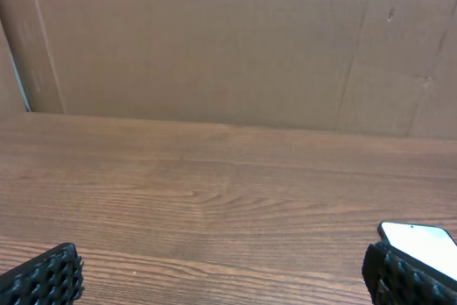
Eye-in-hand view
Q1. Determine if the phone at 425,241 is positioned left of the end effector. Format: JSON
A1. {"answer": false}

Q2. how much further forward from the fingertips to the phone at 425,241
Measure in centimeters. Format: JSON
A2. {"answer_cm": 17.6}

